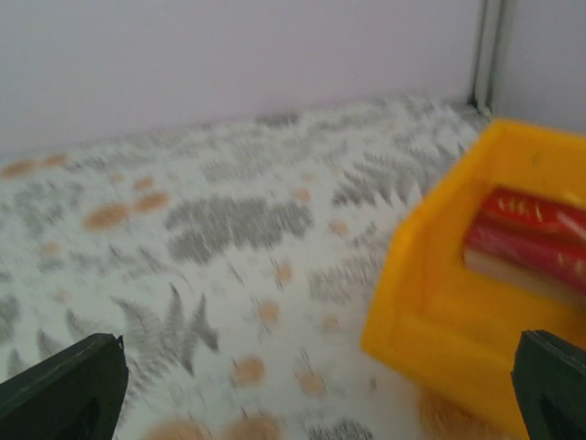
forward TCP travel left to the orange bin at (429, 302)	14 centimetres
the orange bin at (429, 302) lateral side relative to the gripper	right
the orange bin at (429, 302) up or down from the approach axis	down
